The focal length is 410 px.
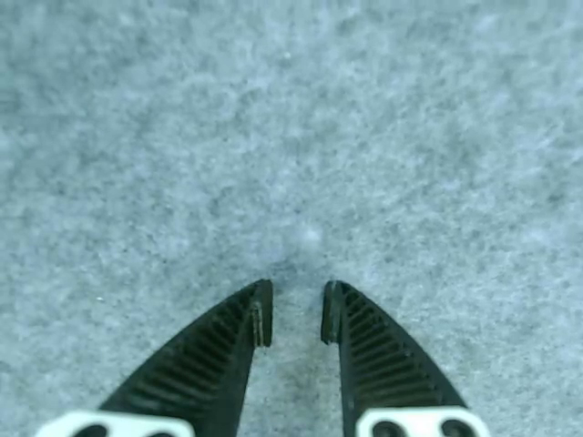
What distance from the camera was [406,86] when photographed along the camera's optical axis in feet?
0.320

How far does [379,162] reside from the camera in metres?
0.105

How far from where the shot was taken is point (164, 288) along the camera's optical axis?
0.405ft

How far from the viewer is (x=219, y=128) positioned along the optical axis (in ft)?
0.339

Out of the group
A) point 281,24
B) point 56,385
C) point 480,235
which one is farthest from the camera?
point 56,385

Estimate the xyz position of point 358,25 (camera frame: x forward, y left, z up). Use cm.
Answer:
(9.3, -1.3, 4.4)

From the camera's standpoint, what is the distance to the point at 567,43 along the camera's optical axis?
93 mm

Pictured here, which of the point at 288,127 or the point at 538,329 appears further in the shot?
the point at 538,329

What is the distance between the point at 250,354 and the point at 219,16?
0.082 m

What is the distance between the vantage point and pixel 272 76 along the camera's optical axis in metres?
0.098

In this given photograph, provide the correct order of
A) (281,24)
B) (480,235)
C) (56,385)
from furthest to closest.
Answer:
(56,385) > (480,235) > (281,24)

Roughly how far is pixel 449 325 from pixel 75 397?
128mm

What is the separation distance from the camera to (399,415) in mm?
74

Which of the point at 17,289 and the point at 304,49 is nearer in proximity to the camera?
the point at 304,49

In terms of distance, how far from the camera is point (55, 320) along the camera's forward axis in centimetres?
13.0

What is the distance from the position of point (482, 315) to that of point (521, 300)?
1.2cm

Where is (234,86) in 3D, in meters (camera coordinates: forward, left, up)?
(0.099, 0.016, 0.032)

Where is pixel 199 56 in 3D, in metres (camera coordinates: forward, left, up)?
(0.097, 0.024, 0.038)

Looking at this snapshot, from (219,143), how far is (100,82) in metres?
0.031

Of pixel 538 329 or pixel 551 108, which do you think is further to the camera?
pixel 538 329

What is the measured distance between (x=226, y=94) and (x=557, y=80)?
0.257 ft

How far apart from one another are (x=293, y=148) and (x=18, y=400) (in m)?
0.132

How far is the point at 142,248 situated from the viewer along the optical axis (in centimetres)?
11.8
